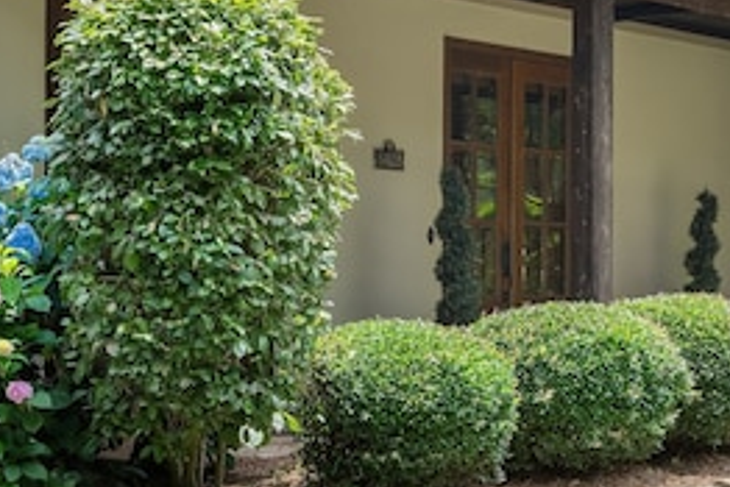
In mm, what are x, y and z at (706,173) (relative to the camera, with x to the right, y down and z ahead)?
(3076, -625, 13650)

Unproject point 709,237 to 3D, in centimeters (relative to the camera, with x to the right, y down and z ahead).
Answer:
(294, -4, 1292)

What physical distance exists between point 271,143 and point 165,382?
102 centimetres

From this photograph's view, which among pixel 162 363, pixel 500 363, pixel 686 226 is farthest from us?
pixel 686 226

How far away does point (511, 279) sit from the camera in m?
11.7

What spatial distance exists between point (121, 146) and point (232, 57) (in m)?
0.55

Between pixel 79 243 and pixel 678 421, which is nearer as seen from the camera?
pixel 79 243

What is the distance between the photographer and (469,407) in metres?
6.22

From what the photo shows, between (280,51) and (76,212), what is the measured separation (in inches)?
40.5

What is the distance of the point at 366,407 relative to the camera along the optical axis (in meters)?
6.15

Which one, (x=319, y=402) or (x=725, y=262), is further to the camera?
(x=725, y=262)

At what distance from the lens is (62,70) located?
610cm

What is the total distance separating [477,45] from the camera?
11559 millimetres

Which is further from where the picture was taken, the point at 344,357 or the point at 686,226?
the point at 686,226

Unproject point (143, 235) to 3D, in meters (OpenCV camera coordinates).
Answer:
(-0.84, -0.03, 5.61)

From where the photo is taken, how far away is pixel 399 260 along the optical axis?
35.4ft

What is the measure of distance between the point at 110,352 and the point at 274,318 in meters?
0.66

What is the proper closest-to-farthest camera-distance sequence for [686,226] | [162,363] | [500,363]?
[162,363] < [500,363] < [686,226]

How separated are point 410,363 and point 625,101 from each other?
23.1 feet

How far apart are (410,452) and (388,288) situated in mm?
4628

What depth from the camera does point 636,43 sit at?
12977 mm

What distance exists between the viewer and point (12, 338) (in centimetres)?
571

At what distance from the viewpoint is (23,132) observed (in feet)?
28.1
